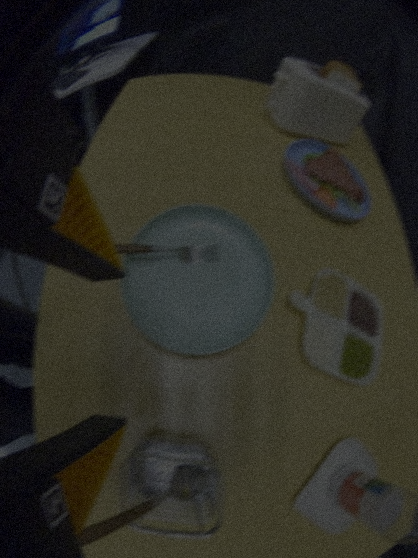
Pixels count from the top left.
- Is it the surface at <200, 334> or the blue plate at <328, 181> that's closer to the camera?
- the surface at <200, 334>
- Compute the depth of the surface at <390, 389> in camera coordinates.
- 32.9 cm
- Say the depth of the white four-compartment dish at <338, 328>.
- 34.2 cm
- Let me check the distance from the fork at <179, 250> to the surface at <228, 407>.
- 21.0 cm
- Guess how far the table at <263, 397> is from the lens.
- 30.2 cm
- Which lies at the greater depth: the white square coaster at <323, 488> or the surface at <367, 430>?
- the surface at <367, 430>
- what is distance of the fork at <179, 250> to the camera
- 35.1 cm
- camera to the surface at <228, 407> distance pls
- 29.2 cm
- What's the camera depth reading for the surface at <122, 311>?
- 31.7 cm
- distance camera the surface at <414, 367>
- 35.4 cm
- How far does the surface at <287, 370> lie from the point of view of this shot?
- 32.0 cm
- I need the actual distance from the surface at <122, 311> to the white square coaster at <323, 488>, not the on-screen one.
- 39.6 cm
